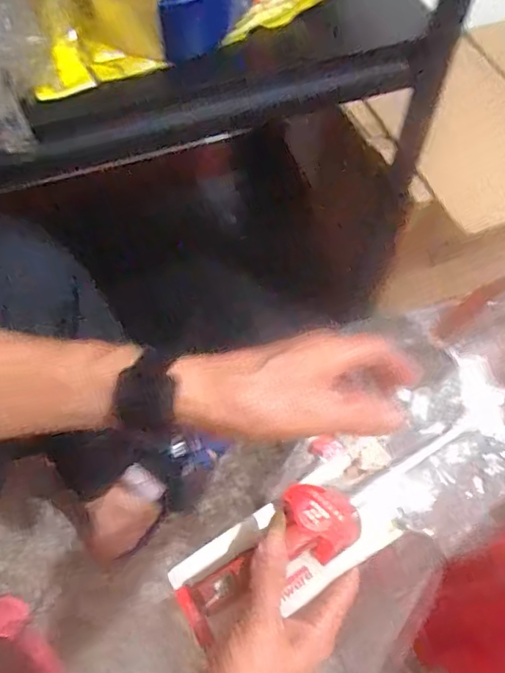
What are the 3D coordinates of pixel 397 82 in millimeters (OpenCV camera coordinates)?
(139, -239, 521)

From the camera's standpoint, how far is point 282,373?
32.5cm

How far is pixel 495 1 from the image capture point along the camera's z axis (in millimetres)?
776

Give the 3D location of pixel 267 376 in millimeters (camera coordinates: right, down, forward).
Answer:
(10, 23, 324)

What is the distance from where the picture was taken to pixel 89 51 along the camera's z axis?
46.5cm

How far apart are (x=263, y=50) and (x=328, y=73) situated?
0.06 metres

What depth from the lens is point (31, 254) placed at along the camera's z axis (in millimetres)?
511

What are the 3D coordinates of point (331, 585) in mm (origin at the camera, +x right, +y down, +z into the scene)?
(57, 175, 386)

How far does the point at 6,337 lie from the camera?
12.98 inches

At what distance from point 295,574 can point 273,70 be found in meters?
0.42

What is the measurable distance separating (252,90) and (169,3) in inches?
3.70

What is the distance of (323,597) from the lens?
0.38 metres

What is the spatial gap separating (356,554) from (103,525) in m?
0.41

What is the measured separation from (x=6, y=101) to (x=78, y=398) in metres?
0.24

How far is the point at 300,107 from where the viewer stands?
1.675 feet

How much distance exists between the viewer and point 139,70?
0.47 metres

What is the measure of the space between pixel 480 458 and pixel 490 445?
1.4cm

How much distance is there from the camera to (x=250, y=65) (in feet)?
1.62
